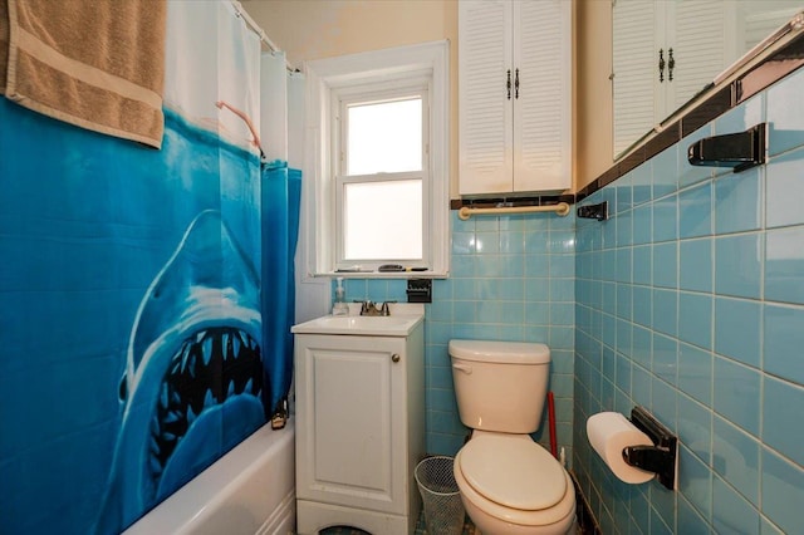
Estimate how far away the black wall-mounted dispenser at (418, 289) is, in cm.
160.2
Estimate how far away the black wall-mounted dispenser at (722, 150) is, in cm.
48.0
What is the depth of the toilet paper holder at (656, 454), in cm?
70.7
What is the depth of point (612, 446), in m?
0.74
